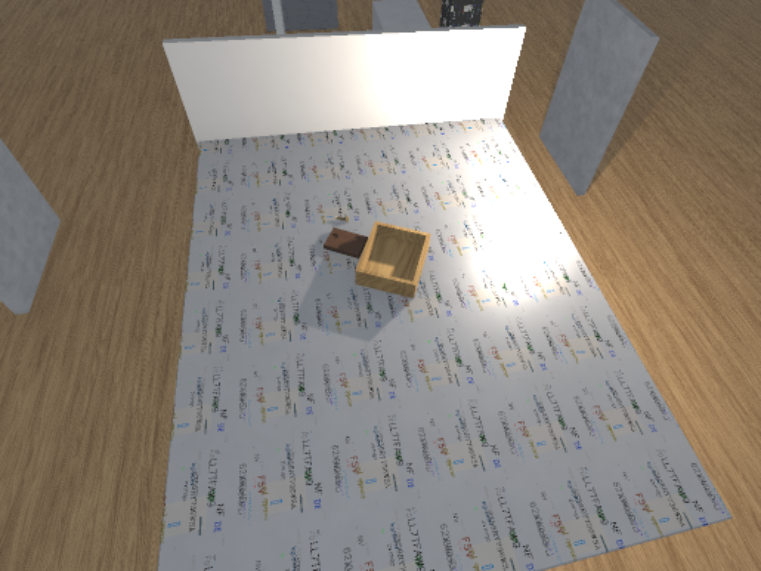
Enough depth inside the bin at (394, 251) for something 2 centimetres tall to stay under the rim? yes
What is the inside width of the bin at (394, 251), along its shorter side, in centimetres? 12
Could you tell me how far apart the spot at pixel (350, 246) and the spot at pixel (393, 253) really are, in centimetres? 10
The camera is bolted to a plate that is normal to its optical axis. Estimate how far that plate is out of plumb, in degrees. 55
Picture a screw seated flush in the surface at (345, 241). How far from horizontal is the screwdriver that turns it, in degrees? 88
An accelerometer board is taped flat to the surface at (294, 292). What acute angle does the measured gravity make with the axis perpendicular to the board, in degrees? 0
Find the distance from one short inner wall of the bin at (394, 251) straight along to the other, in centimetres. 14
